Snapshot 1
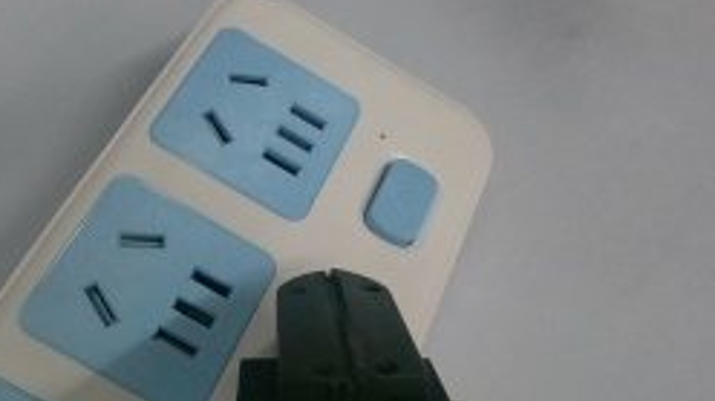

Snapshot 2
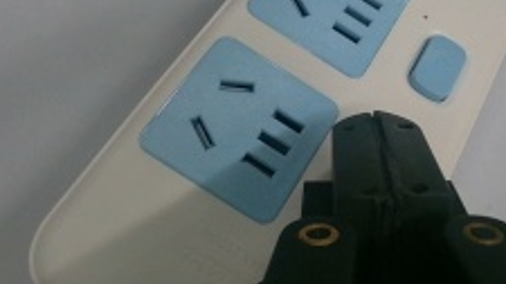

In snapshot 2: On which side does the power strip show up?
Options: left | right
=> right
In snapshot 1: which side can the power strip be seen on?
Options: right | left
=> left
